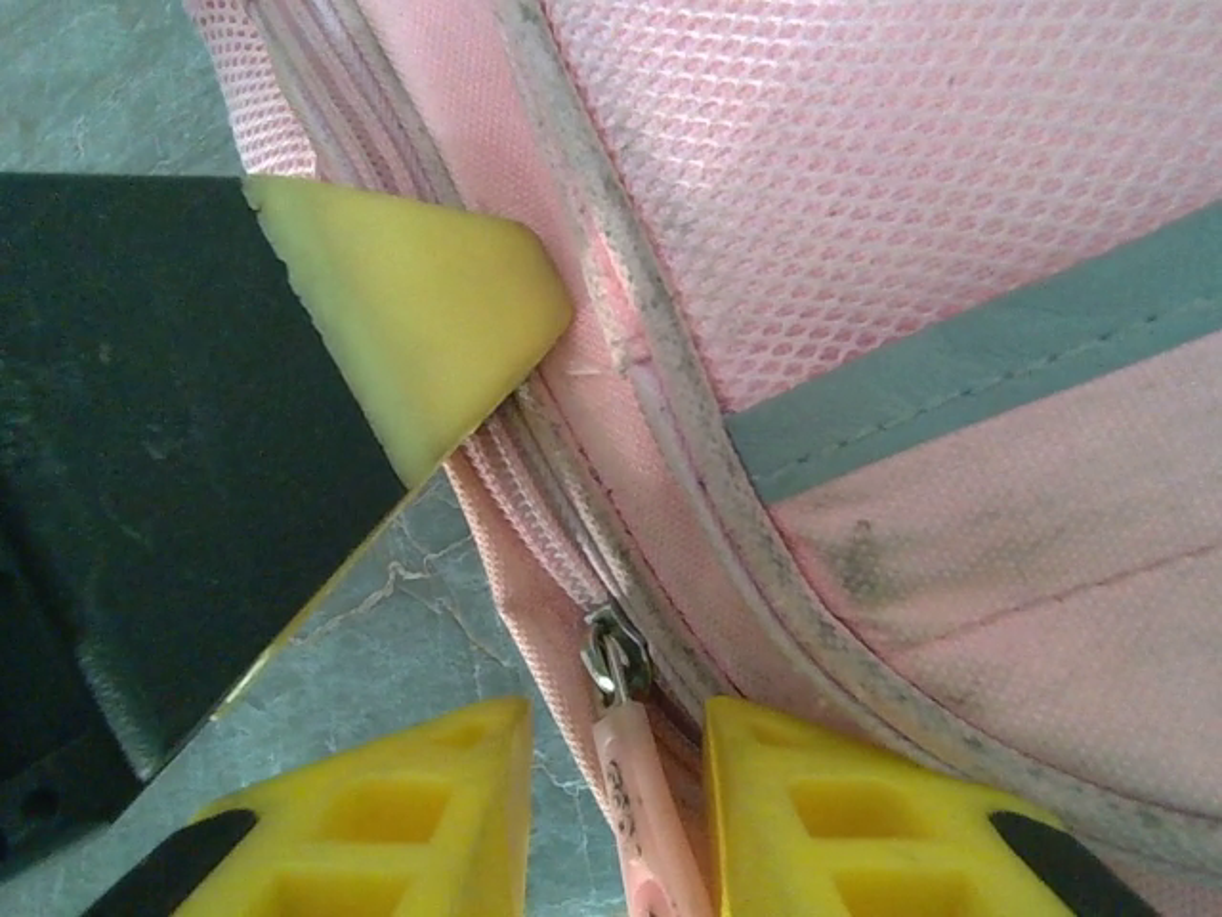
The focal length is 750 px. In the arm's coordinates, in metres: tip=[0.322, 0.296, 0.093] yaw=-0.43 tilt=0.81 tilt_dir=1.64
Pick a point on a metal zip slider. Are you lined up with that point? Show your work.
Metal zip slider: pixel (615, 660)
Where the gripper would land if lowered vertically: (660, 722)
Offset right in the image ~ -0.008 m
Offset up in the image ~ 0.008 m
Image right, in the arm's axes = (cos(yaw), sin(yaw)) = (cos(-0.43), sin(-0.43)) = (0.909, -0.417)
Image up, in the arm's axes = (-sin(yaw), cos(yaw)) = (0.417, 0.909)
Move = offset right * image right + offset up * image up = -0.008 * (0.909, -0.417) + 0.008 * (0.417, 0.909) = (-0.004, 0.011) m
Target = tip + move = (0.322, 0.296) + (-0.004, 0.011) = (0.318, 0.307) m
Length of the move = sqrt((-0.004)**2 + 0.011**2) = 0.012 m
Lined up (within 0.02 m)? 0.012 < 0.02, so yes
